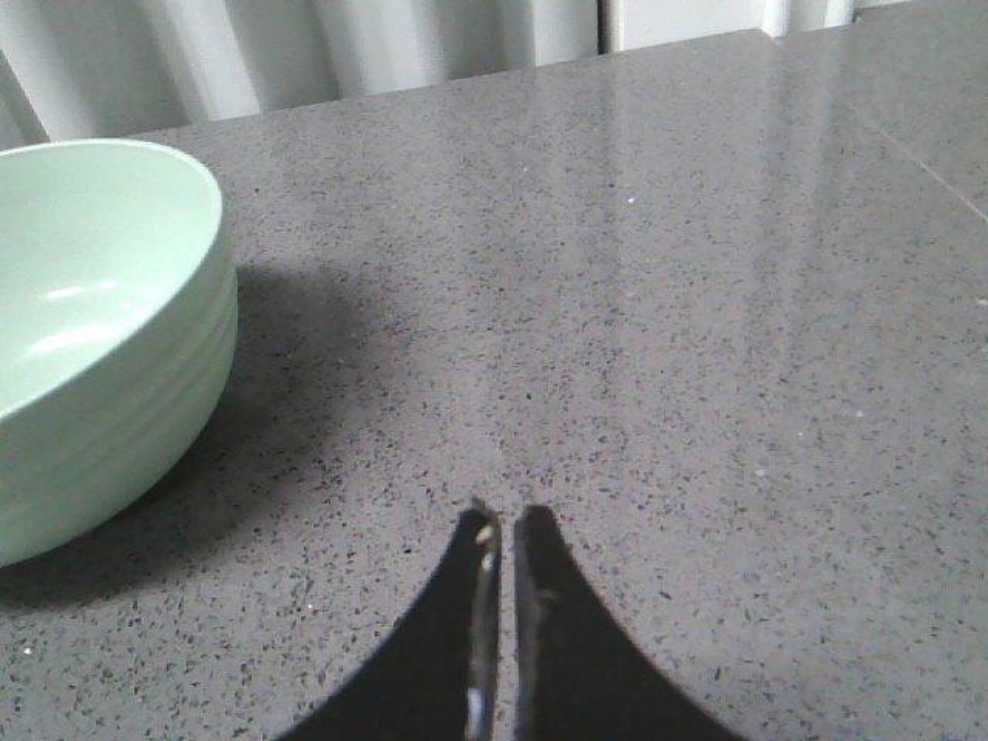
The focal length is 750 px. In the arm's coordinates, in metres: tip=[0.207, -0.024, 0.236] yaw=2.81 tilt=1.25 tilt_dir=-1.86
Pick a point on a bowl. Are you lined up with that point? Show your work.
Bowl: at (118, 281)
Where the gripper would land if lowered straight down: below the image
Offset right in the image ≈ -0.187 m
Offset up in the image ≈ 0.232 m
Image right, in the arm's axes = (cos(yaw), sin(yaw)) = (cos(2.81), sin(2.81)) = (-0.946, 0.326)
Image up, in the arm's axes = (-sin(yaw), cos(yaw)) = (-0.326, -0.946)
Move = offset right × image right + offset up × image up = -0.187 × (-0.946, 0.326) + 0.232 × (-0.326, -0.946) = (0.101, -0.280) m
Target = tip + move = (0.207, -0.024) + (0.101, -0.280) = (0.308, -0.304) m
Distance to move = √(0.101² + (-0.280)²) = 0.298 m
Lined up (within 0.02 m)? 0.298 ≥ 0.02, so no
